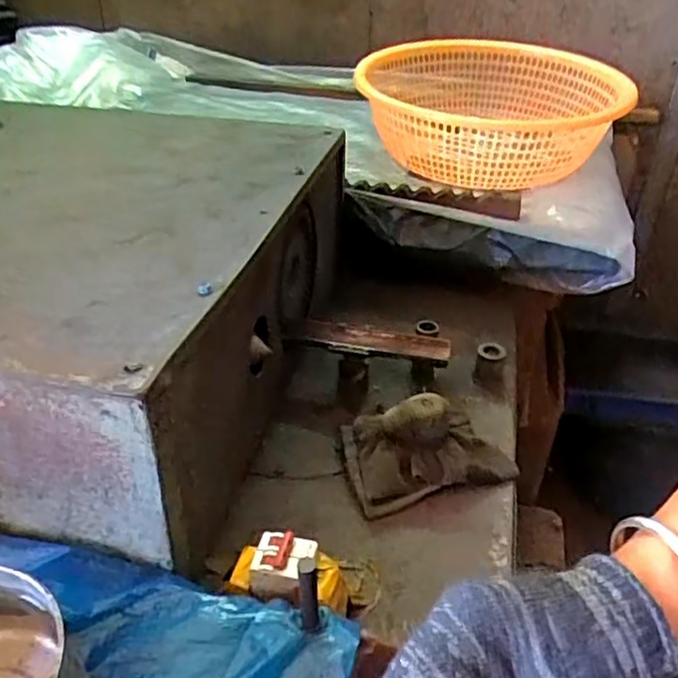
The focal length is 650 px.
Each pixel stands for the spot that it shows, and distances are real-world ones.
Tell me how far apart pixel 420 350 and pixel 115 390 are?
15.38 inches

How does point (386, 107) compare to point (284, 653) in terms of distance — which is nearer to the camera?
point (284, 653)

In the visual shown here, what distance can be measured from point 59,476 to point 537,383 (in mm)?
961

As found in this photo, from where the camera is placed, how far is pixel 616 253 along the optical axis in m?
0.820

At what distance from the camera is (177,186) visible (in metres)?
0.686

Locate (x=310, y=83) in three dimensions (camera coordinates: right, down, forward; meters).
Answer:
(-0.057, -0.513, 1.301)

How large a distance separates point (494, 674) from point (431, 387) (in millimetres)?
540

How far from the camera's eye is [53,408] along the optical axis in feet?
1.398

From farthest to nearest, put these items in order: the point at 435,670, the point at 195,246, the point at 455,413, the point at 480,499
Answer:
the point at 455,413, the point at 480,499, the point at 195,246, the point at 435,670

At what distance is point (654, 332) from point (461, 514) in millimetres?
1092

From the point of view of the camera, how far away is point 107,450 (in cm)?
43.9

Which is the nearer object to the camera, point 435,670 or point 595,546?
point 435,670

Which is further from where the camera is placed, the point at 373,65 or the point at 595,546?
the point at 595,546

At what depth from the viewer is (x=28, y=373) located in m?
0.417

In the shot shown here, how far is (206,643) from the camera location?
0.428 metres

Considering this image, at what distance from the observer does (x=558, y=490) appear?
1.383 meters

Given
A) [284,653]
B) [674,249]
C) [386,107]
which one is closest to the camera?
[284,653]

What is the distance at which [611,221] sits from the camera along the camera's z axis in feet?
2.872

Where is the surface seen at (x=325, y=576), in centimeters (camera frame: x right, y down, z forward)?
(-1.0, 18.2, 49.9)

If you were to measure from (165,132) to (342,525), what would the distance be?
512 millimetres

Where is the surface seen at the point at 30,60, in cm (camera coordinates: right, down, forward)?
(-54.4, -49.1, 114.4)

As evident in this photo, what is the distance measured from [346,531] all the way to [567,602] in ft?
1.119

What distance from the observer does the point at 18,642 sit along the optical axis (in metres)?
0.406
